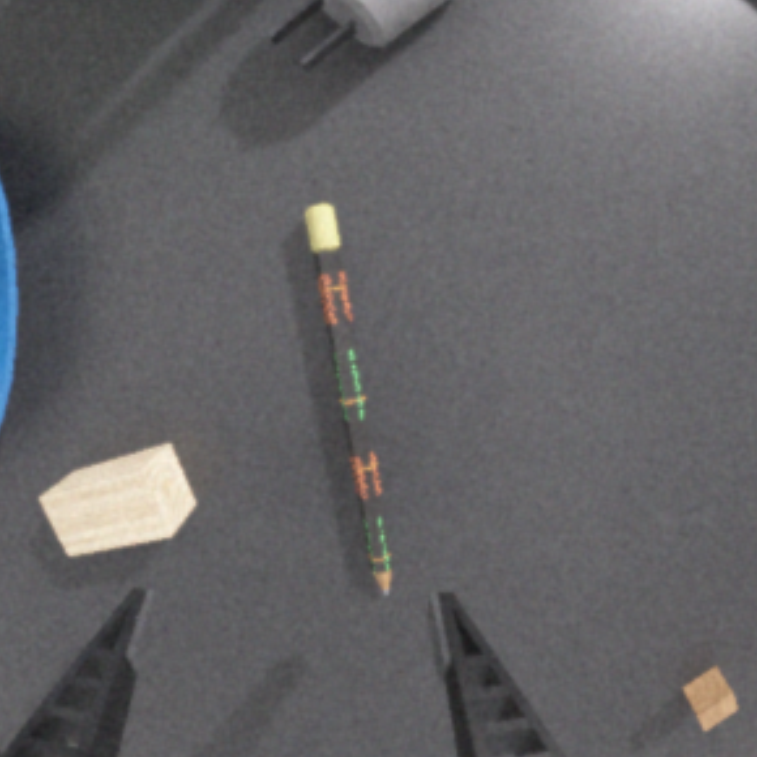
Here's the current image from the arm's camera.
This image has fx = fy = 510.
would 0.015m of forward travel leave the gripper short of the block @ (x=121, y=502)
yes
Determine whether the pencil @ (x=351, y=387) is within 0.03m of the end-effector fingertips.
no
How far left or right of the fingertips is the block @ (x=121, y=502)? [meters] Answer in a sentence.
The lateral shift required before the jaws line up with the block @ (x=121, y=502) is 0.053m to the left.
